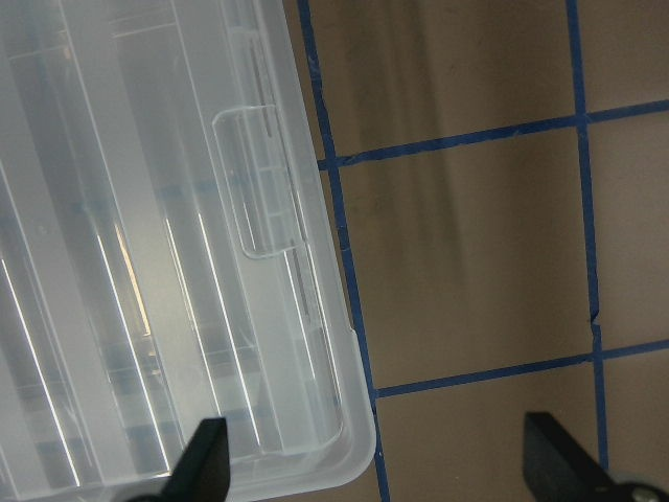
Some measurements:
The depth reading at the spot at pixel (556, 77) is 446 mm.
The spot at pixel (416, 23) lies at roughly 435 mm from the camera.
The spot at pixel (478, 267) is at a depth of 478 mm.
